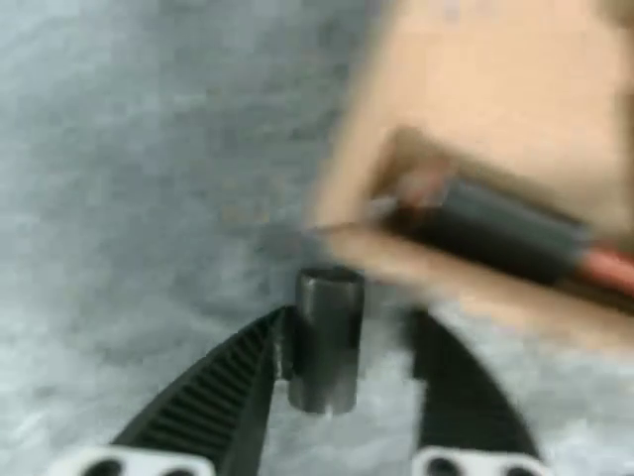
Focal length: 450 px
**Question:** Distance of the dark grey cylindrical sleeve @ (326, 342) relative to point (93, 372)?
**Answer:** Roughly 70mm

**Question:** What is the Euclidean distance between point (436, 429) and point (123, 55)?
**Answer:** Roughly 114mm

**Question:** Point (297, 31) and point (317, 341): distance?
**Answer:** Roughly 74mm

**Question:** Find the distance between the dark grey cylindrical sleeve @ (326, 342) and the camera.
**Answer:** Roughly 102mm

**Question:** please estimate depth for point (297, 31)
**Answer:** Roughly 109mm

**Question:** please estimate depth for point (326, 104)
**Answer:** Roughly 110mm

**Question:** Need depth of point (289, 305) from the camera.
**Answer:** Roughly 116mm

